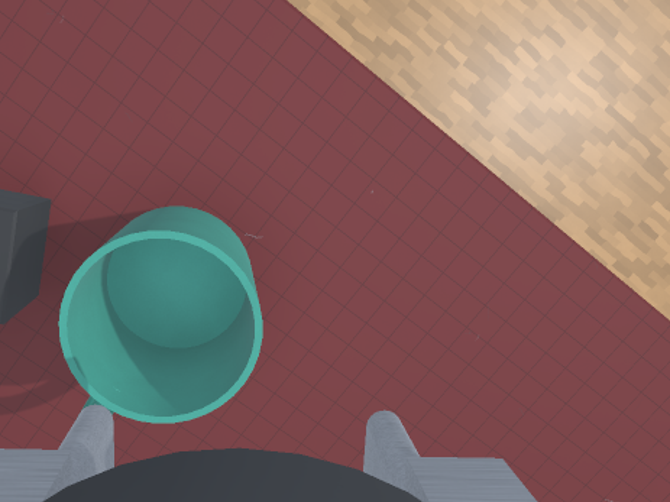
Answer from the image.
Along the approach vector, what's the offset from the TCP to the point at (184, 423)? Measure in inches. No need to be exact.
6
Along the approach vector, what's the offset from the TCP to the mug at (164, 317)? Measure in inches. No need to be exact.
6
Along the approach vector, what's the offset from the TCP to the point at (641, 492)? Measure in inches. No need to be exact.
7
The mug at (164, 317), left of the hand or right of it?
left
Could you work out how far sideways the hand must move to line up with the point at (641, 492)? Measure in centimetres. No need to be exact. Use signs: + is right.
+24
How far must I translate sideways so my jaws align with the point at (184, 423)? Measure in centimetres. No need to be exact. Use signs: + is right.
-3
